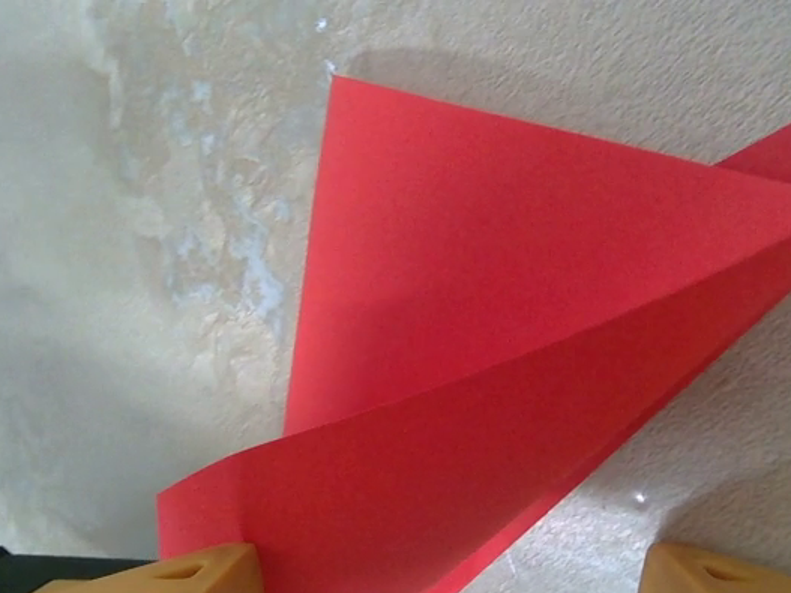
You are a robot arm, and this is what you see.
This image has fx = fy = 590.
- Where's the red paper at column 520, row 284 relative to you, gripper frame, all three ways? In centimetres, please.
- Right 1 centimeter, up 4 centimeters, forward 2 centimeters
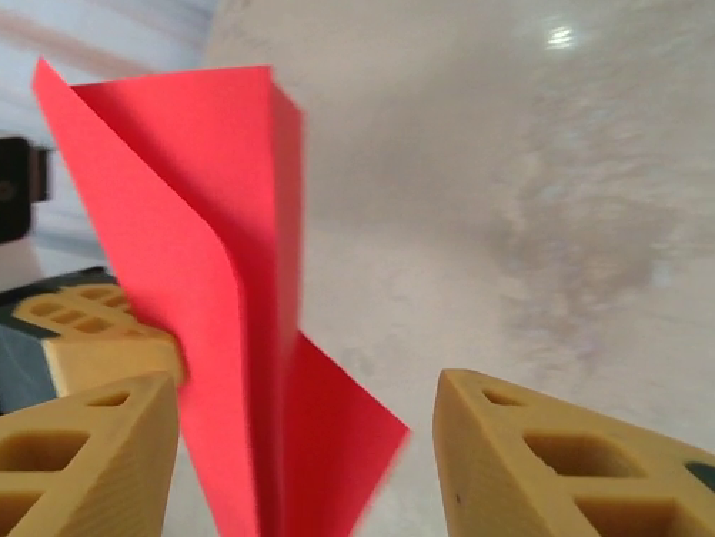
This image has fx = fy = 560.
- Where's the red paper at column 184, row 160 relative to you, gripper frame, all three ways? In centimetres, please.
- Left 4 centimeters, up 1 centimeter, forward 8 centimeters
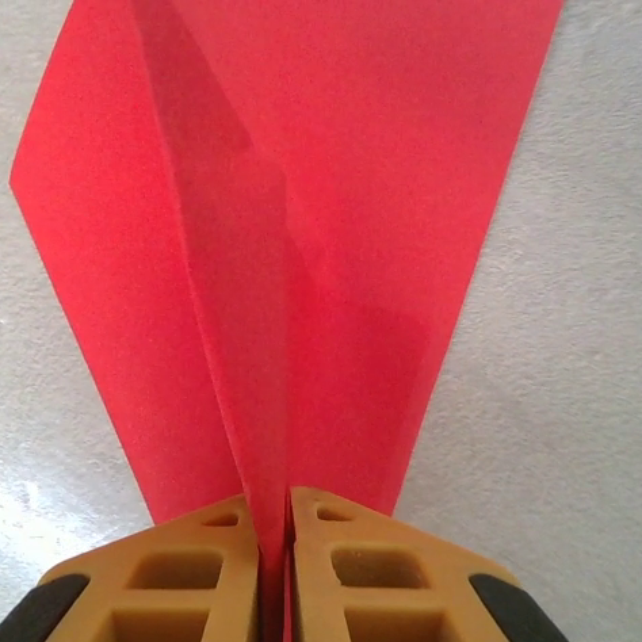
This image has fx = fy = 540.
- Where's the bright red paper sheet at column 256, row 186 relative to you, gripper frame, all three ways? In centimetres, please.
- Left 0 centimeters, up 5 centimeters, forward 4 centimeters
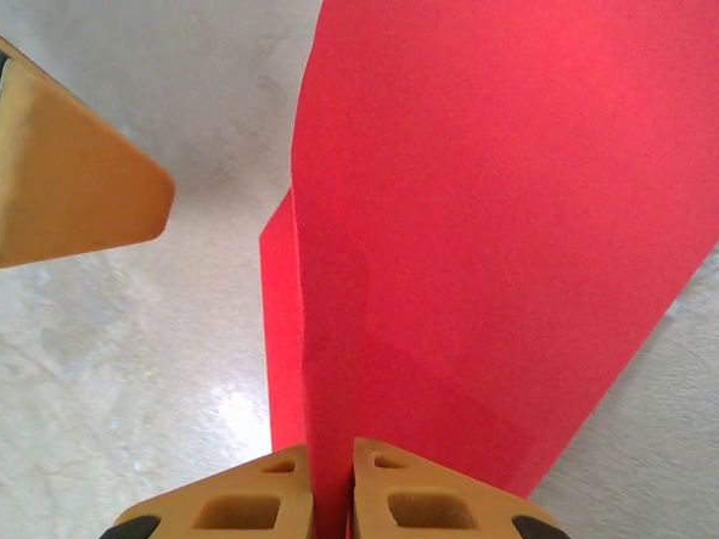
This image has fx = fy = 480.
- Where's the red paper at column 507, row 201 relative to you, gripper frame, all three ways? In centimetres, please.
- Right 4 centimeters, up 4 centimeters, forward 4 centimeters
